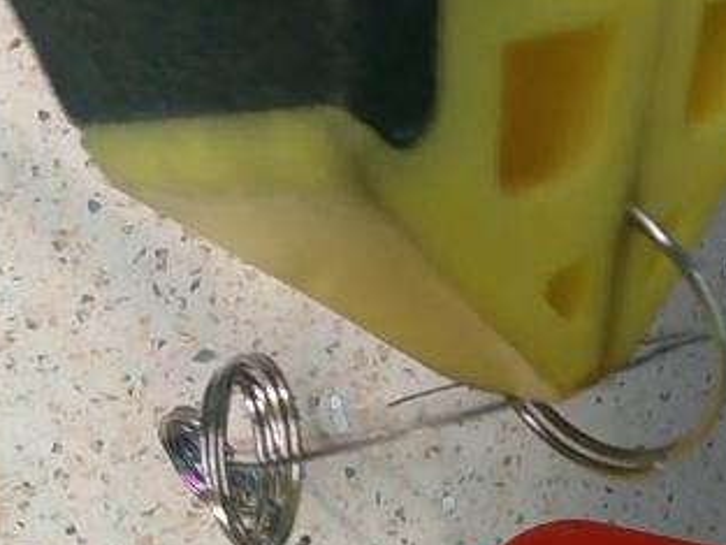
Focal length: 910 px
How far is the spot at (140, 298) to the spot at (495, 504)?
(A) 0.177m (B) 0.109m
(B)
What depth would a depth sensor at the camera report for the spot at (140, 298)?
(A) 0.243m (B) 0.123m
(A)
For the spot at (636, 156) and the spot at (38, 513), which is farther from the camera?
(A) the spot at (636, 156) (B) the spot at (38, 513)
(B)
